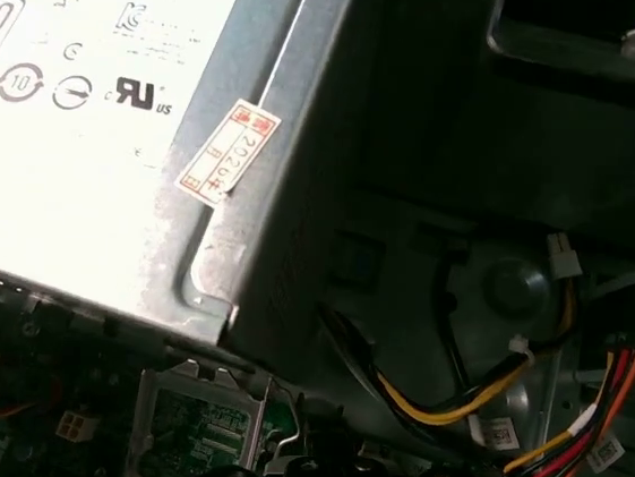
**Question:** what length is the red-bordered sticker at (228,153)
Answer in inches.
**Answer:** 0.6 in

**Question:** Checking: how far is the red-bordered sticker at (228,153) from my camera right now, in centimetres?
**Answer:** 5.8 cm

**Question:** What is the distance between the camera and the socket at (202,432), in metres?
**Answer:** 0.183 m

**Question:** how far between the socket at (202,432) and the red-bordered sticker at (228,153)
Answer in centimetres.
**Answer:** 15.4 cm

